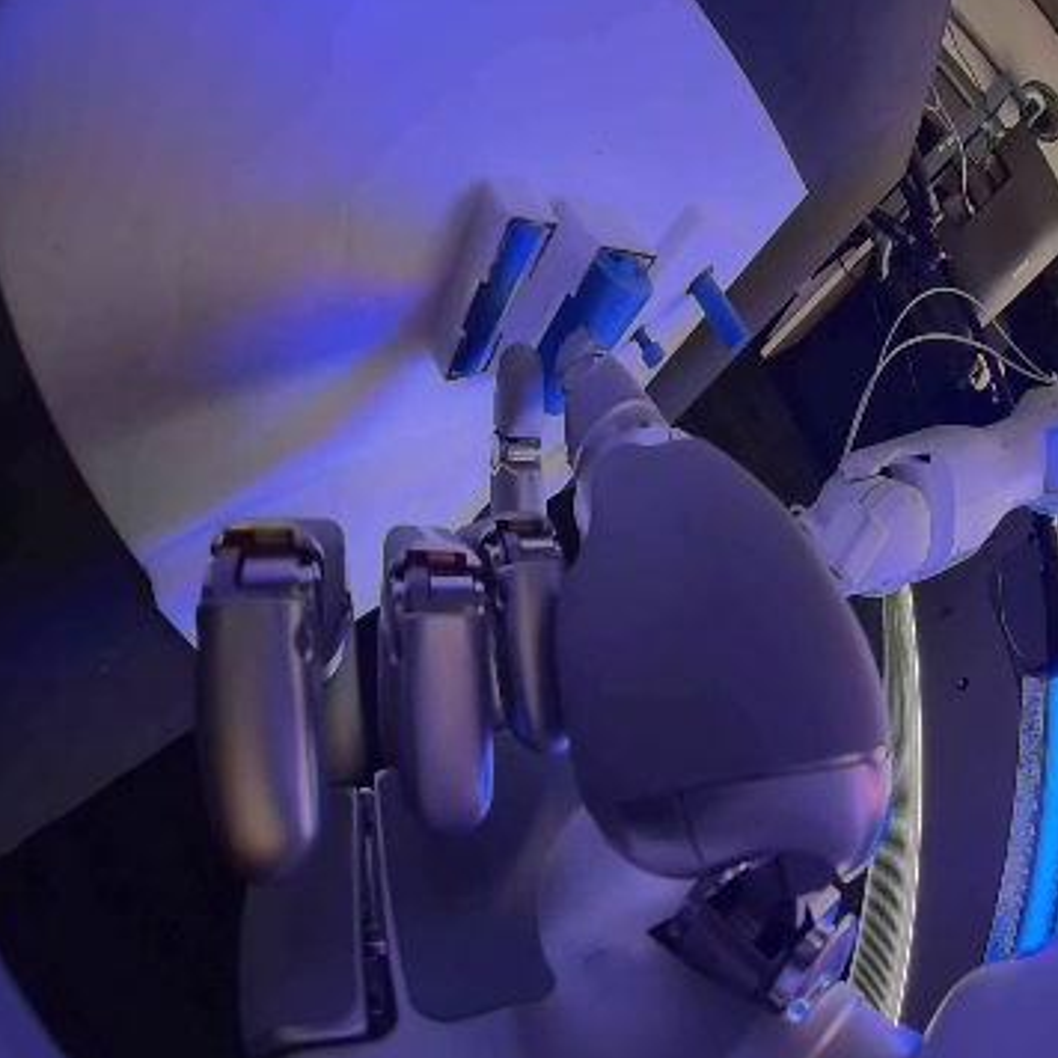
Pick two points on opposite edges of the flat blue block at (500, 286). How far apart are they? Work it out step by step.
Real size ≈ 5.2 cm
Edge pixels: (455, 380), (534, 219)
Size in the image = √((534 - 455)² + (380 - 219)²) = 179 px
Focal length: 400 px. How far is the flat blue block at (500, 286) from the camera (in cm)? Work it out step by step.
Distance = focal length · real size / size in the image = 400 · 5.2 / 179 = 11.6 cm
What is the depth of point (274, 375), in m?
0.089
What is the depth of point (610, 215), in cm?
13.1
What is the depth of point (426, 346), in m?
0.128
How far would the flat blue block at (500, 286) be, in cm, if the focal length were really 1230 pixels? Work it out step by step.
Distance = focal length · real size / size in the image = 1230 · 5.2 / 179 = 35.7 cm
